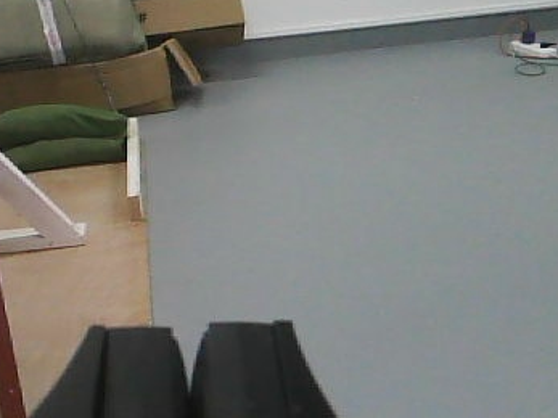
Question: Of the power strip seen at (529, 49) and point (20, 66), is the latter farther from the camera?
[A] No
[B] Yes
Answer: A

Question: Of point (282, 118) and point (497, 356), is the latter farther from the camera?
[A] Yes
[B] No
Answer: B

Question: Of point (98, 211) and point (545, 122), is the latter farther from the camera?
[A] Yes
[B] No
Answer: A

